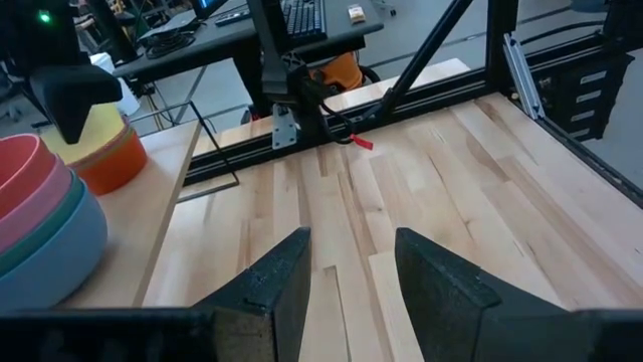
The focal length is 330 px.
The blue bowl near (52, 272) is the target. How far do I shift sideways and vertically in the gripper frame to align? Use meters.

Left 0.230 m / down 0.100 m

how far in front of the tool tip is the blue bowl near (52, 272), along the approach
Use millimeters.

Around 123 mm

